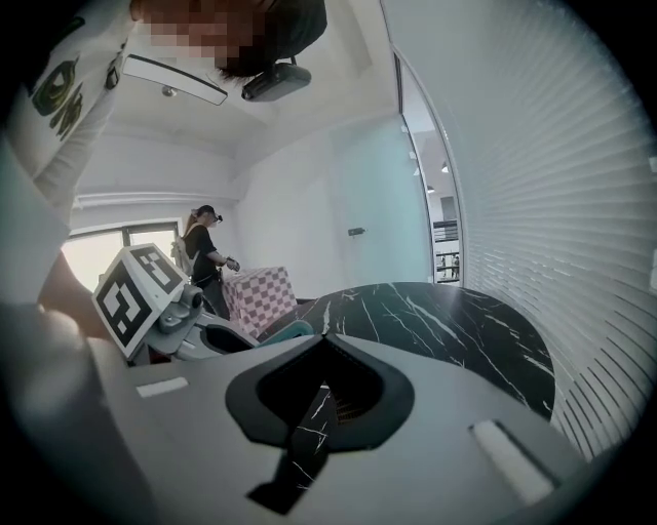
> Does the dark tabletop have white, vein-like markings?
Yes, the dark tabletop has white, vein-like markings.
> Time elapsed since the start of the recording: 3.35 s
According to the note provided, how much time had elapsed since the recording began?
3.35 s
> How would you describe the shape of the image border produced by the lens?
Rounded, with dark corners
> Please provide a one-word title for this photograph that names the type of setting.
Indoors
> Which is farther from the spot the photo was taken from, the checkered box at x=257, y=291 or the table at x=441, y=317?
The checkered box
> the person at x=205, y=256 further from lens than point x=267, y=140
No
